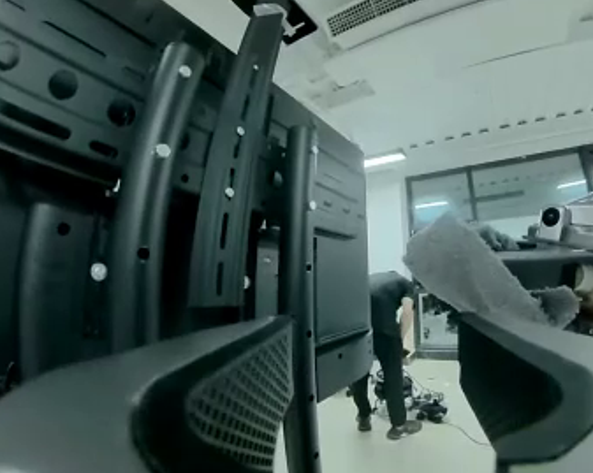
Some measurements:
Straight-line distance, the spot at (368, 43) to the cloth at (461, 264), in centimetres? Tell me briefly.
Estimated: 175cm.
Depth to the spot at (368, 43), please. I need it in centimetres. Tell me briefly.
Roughly 134cm from the viewpoint.
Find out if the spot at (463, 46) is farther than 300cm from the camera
no
